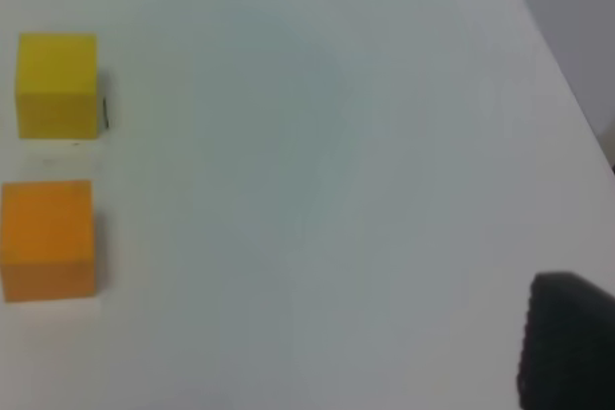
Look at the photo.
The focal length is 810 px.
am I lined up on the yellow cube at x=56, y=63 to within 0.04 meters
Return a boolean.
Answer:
False
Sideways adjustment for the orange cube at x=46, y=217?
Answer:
Left: 0.062 meters.
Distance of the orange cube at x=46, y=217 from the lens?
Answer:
0.358 meters.
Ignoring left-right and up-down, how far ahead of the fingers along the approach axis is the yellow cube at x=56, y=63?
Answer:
0.296 meters.
